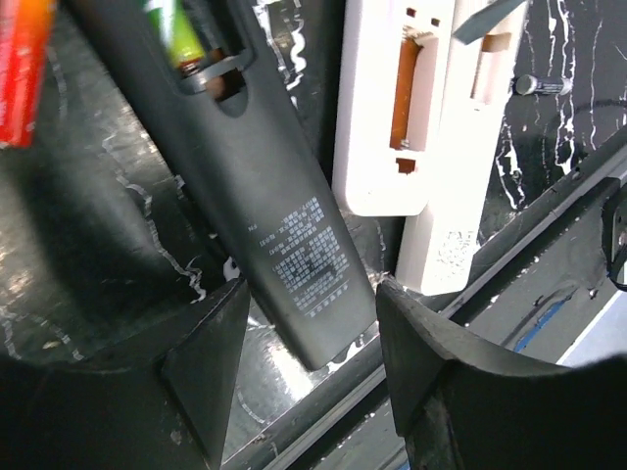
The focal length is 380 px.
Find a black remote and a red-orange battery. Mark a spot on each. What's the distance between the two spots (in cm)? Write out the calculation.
Black remote: pixel (238, 149), depth ~ 12.0 cm
Red-orange battery: pixel (24, 19), depth ~ 9.4 cm
Difference in the image plane ~ 5.4 cm
Depth difference = 12.0 - 9.4 = 2.6 cm
Distance = sqrt(difference in the image plane**2 + depth difference**2) = sqrt(5.4**2 + 2.6**2) = 6.0 cm
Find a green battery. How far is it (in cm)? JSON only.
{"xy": [168, 19], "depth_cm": 10.0}
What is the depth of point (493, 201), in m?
0.230
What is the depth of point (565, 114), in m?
0.251
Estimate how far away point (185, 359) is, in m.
0.080
